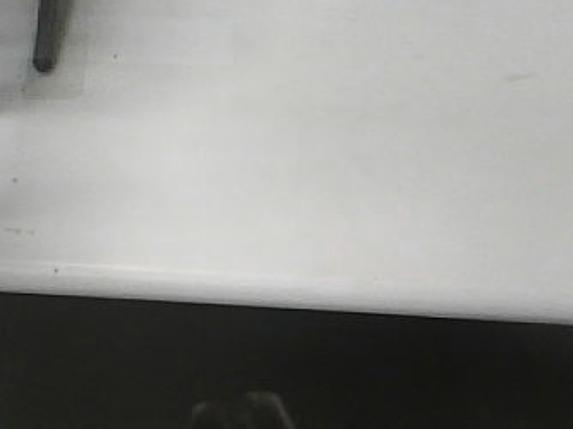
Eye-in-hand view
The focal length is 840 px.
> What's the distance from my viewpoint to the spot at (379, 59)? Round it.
Somewhere near 44 centimeters.
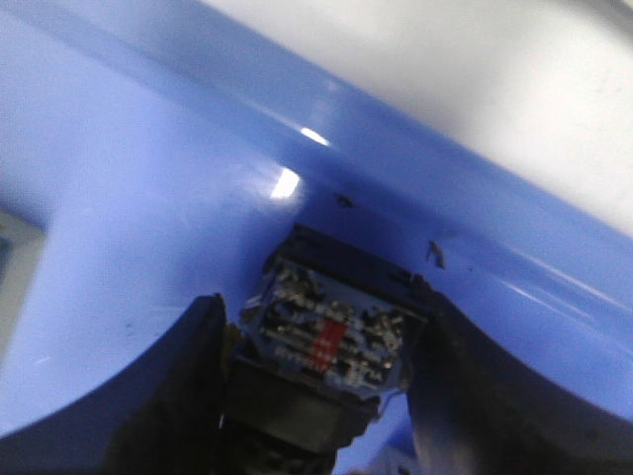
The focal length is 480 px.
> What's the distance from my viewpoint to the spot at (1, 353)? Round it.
Somewhere near 15 centimeters.
